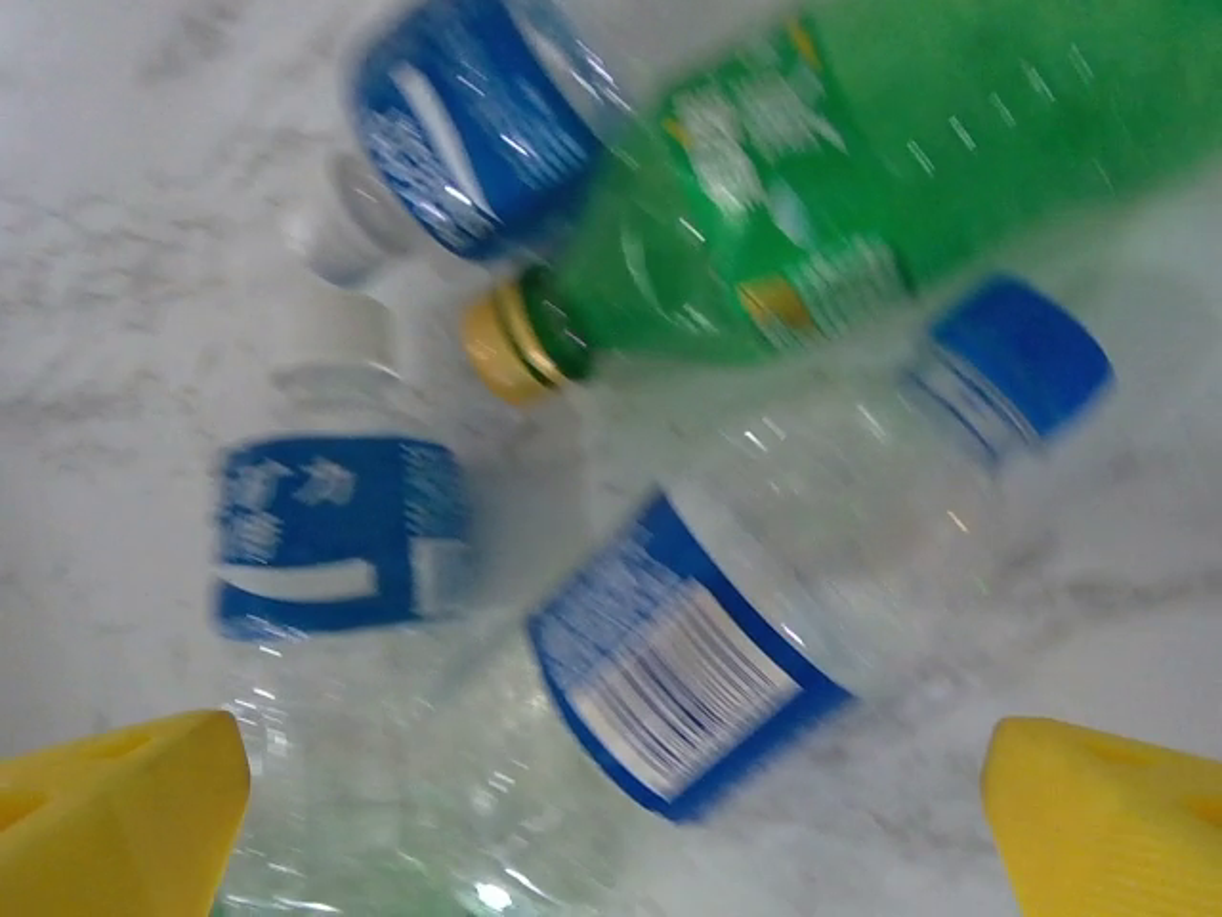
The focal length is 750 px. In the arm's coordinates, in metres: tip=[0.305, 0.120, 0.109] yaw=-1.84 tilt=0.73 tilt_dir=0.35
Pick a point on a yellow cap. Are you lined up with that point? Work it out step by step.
Yellow cap: pixel (506, 354)
Going straight down, the gripper lands at: (733, 702)
Gap right in the picture ≈ -0.053 m
Gap up in the picture ≈ 0.071 m
Picture right, in the arm's axes = (cos(yaw), sin(yaw)) = (cos(-1.84), sin(-1.84)) = (-0.266, -0.964)
Picture up, in the arm's axes = (-sin(yaw), cos(yaw)) = (0.964, -0.266)
Move = gap right · picture right + gap up · picture up = -0.053 · (-0.266, -0.964) + 0.071 · (0.964, -0.266) = (0.083, 0.032) m
New position = tip + move = (0.305, 0.120) + (0.083, 0.032) = (0.388, 0.152) m
Distance to move = √(0.083² + 0.032²) = 0.089 m
Lined up (within 0.02 m)? 0.089 ≥ 0.02, so no
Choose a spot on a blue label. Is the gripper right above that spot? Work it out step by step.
Blue label: pixel (673, 679)
Going straight down, the gripper lands at: (733, 702)
Gap right in the picture ≈ -0.010 m
Gap up in the picture ≈ 0.003 m
Picture right, in the arm's axes = (cos(yaw), sin(yaw)) = (cos(-1.84), sin(-1.84)) = (-0.266, -0.964)
Picture up, in the arm's axes = (-sin(yaw), cos(yaw)) = (0.964, -0.266)
Move = gap right · picture right + gap up · picture up = -0.010 · (-0.266, -0.964) + 0.003 · (0.964, -0.266) = (0.006, 0.009) m
New position = tip + move = (0.305, 0.120) + (0.006, 0.009) = (0.311, 0.129) m
Distance to move = √(0.006² + 0.009²) = 0.011 m
Lined up (within 0.02 m)? 0.011 < 0.02, so yes
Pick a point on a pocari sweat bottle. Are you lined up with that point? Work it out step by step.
Pocari sweat bottle: pixel (340, 516)
Going straight down, the gripper lands at: (733, 702)
Gap right in the picture ≈ -0.092 m
Gap up in the picture ≈ 0.036 m
Picture right, in the arm's axes = (cos(yaw), sin(yaw)) = (cos(-1.84), sin(-1.84)) = (-0.266, -0.964)
Picture up, in the arm's axes = (-sin(yaw), cos(yaw)) = (0.964, -0.266)
Move = gap right · picture right + gap up · picture up = -0.092 · (-0.266, -0.964) + 0.036 · (0.964, -0.266) = (0.059, 0.079) m
New position = tip + move = (0.305, 0.120) + (0.059, 0.079) = (0.364, 0.199) m
Distance to move = √(0.059² + 0.079²) = 0.099 m
Lined up (within 0.02 m)? 0.099 ≥ 0.02, so no
